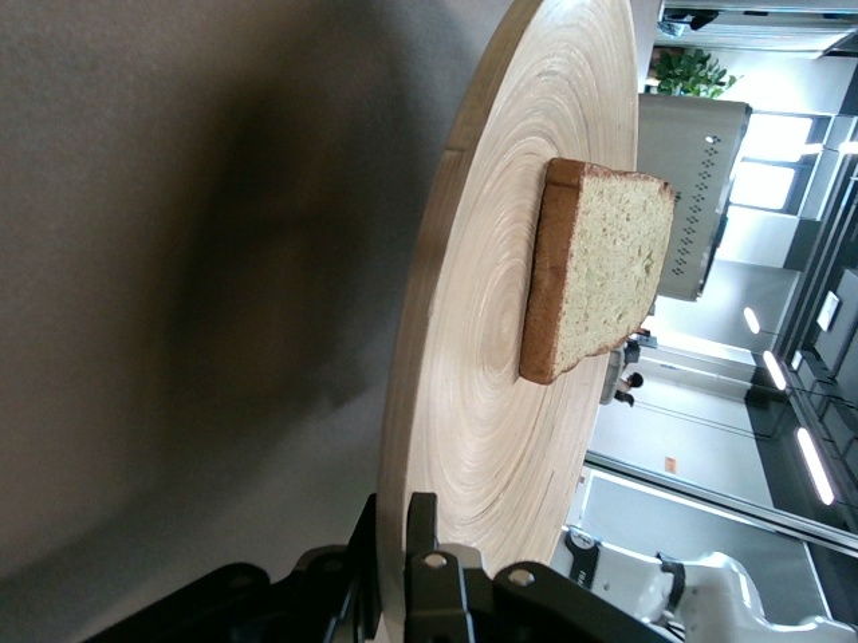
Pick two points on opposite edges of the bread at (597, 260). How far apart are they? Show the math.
Real span ≈ 9.6 cm
Edges: (579, 362), (614, 170)
Span in the image = √((614 - 579)² + (362 - 170)²) = 195 px
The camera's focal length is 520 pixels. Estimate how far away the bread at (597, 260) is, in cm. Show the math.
Depth = focal length × real span / span in the image = 520 × 9.6 / 195 = 25.6 cm
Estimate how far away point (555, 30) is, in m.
0.188
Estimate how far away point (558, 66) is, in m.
0.204
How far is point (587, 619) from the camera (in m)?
0.095
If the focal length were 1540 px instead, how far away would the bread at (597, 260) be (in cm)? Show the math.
Depth = focal length × real span / span in the image = 1540 × 9.6 / 195 = 75.8 cm
